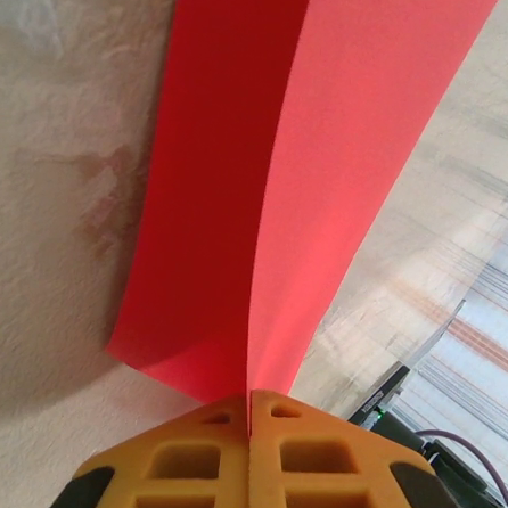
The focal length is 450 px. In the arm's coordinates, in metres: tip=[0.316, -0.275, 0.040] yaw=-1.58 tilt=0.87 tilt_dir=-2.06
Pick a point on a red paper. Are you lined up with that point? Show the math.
Red paper: at (305, 85)
Where the gripper would land if it went straight down: (175, 343)
Error right in the image ≈ 0.036 m
Error up in the image ≈ 0.053 m
Image right, in the arm's axes = (cos(yaw), sin(yaw)) = (cos(-1.58), sin(-1.58)) = (-0.009, -1.000)
Image up, in the arm's axes = (-sin(yaw), cos(yaw)) = (1.000, -0.009)
Move = error right · image right + error up · image up = 0.036 · (-0.009, -1.000) + 0.053 · (1.000, -0.009) = (0.053, -0.036) m
Target = tip + move = (0.316, -0.275) + (0.053, -0.036) = (0.369, -0.311) m
Distance to move = √(0.053² + (-0.036)²) = 0.064 m
Lined up (within 0.02 m)? 0.064 ≥ 0.02, so no
